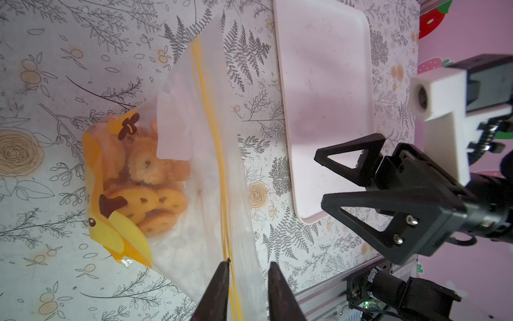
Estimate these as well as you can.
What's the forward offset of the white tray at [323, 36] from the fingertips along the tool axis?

0.353 m

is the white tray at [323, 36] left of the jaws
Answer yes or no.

No

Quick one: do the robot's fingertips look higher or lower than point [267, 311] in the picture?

Higher

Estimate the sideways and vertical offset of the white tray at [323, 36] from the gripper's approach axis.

0.142 m right / 0.143 m up

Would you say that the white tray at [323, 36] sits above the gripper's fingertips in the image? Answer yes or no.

Yes

